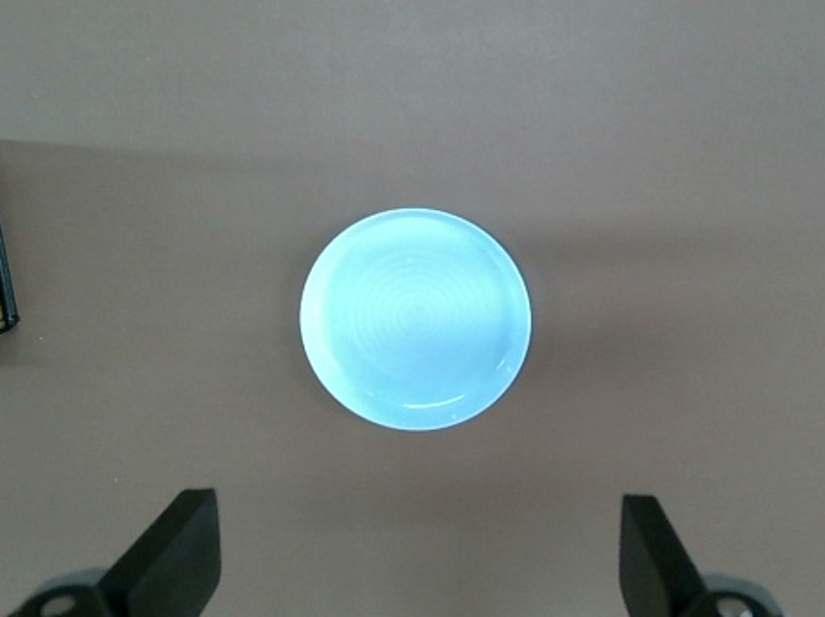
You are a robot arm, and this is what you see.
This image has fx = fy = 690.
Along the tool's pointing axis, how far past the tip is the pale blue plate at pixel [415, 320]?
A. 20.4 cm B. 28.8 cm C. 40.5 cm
C
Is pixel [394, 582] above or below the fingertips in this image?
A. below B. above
A
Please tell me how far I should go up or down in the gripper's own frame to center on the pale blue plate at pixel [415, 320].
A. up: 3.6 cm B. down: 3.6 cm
B
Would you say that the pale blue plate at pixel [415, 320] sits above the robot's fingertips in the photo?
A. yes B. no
A
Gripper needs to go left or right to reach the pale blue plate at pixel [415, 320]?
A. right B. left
B
